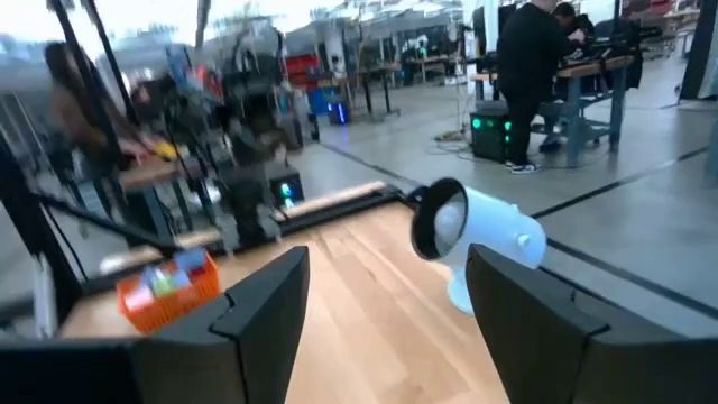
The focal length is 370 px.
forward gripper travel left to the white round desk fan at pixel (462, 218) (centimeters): 31.7
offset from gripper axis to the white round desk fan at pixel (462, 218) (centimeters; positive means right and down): [+11.9, +12.5]
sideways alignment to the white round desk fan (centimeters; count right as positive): +11.9
